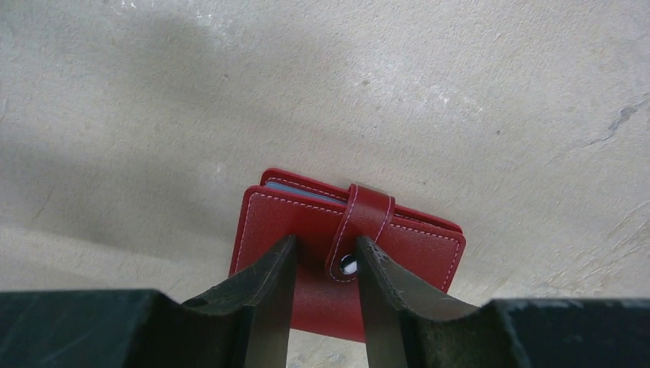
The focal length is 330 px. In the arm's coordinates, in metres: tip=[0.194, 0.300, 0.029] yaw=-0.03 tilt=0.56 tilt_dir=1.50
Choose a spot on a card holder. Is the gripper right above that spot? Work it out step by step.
Card holder: pixel (283, 222)
Going straight down, the gripper lands at: (326, 243)
Error right in the image ≈ -0.018 m
Error up in the image ≈ 0.010 m
Image right, in the arm's axes = (cos(yaw), sin(yaw)) = (cos(-0.03), sin(-0.03)) = (1.000, -0.030)
Image up, in the arm's axes = (-sin(yaw), cos(yaw)) = (0.030, 1.000)
Move = error right × image right + error up × image up = -0.018 × (1.000, -0.030) + 0.010 × (0.030, 1.000) = (-0.018, 0.011) m
Target = tip + move = (0.194, 0.300) + (-0.018, 0.011) = (0.176, 0.311) m
Length of the move = √((-0.018)² + 0.011²) = 0.021 m
Lined up (within 0.02 m)? 0.021 ≥ 0.02, so no
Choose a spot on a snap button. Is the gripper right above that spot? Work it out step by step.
Snap button: pixel (347, 265)
Going straight down, the gripper lands at: (326, 243)
Error right in the image ≈ 0.010 m
Error up in the image ≈ -0.011 m
Image right, in the arm's axes = (cos(yaw), sin(yaw)) = (cos(-0.03), sin(-0.03)) = (1.000, -0.030)
Image up, in the arm's axes = (-sin(yaw), cos(yaw)) = (0.030, 1.000)
Move = error right × image right + error up × image up = 0.010 × (1.000, -0.030) + (-0.011) × (0.030, 1.000) = (0.010, -0.011) m
Target = tip + move = (0.194, 0.300) + (0.010, -0.011) = (0.204, 0.289) m
Length of the move = √(0.010² + (-0.011)²) = 0.015 m
Lined up (within 0.02 m)? 0.015 < 0.02, so yes
